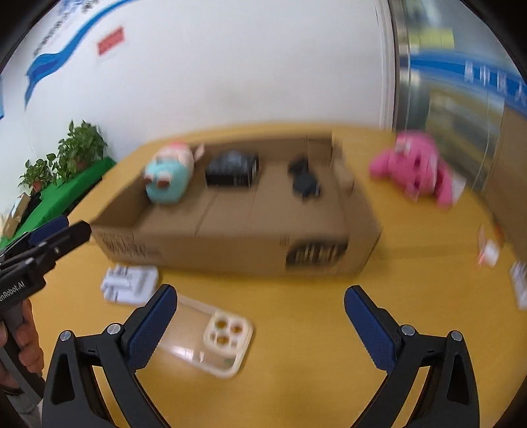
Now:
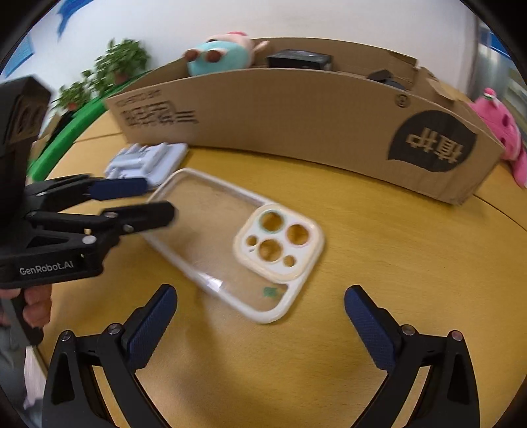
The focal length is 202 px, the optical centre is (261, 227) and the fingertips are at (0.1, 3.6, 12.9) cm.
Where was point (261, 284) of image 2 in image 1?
[222, 358]
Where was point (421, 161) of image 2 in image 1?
[310, 267]
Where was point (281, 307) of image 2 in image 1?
[234, 369]
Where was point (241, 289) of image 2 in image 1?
[211, 362]
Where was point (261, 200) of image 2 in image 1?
[213, 309]
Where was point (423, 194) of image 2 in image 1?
[322, 278]
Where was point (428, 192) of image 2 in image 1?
[325, 276]
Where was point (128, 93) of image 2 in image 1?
[108, 230]
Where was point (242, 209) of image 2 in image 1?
[203, 317]
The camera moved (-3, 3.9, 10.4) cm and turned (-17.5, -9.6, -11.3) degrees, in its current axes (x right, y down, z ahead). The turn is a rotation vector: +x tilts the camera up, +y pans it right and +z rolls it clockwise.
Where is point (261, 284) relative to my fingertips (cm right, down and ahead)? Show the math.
Match in image 1: (222, 358)
Lens distortion: too large to triangulate
Depth by eye ≈ 12.2 cm
Right of the camera ≈ 0.0 cm
Down from the camera ≈ 3.6 cm
From the fingertips = (right, down, depth) - fingertips = (0.0, 3.6, 12.2) - (0.1, 3.6, 12.9) = (-0.1, 0.0, -0.7) cm
Is that point where the fingertips would close? yes
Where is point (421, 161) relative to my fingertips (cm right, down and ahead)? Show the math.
Match in image 1: (310, 267)
Lens distortion: too large to triangulate
Depth by eye ≈ 11.4 cm
Right of the camera ≈ 12.4 cm
Down from the camera ≈ -5.1 cm
From the fingertips = (right, down, depth) - fingertips = (12.4, -5.1, 11.4) - (0.1, 3.6, 12.9) = (12.3, -8.7, -1.5) cm
Is that point where the fingertips would close? no
